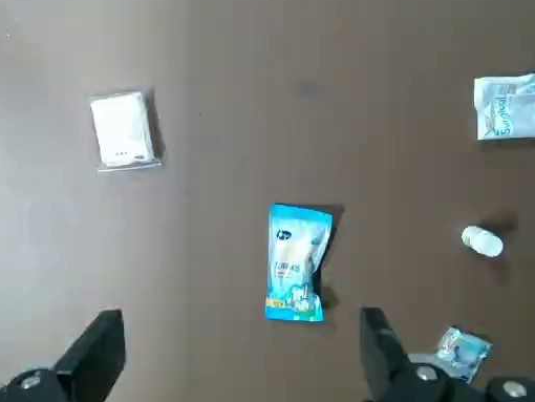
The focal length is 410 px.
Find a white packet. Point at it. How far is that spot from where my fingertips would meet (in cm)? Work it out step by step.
Where the fingertips would meet: pixel (245, 313), depth ≈ 15.6 cm
White packet: pixel (514, 105), depth ≈ 57.8 cm
Forward = object depth − fingertip depth = 57.8 − 15.6 = 42.2 cm
Right of the fingertips ≈ 36.2 cm
Down from the fingertips ≈ -14.8 cm
Total distance = √(forward² + right² + down²) = √(42.2² + 36.2² + (-14.8)²) = 57.5 cm
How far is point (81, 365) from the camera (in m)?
0.11
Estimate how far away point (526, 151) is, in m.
0.60
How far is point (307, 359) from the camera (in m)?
0.63
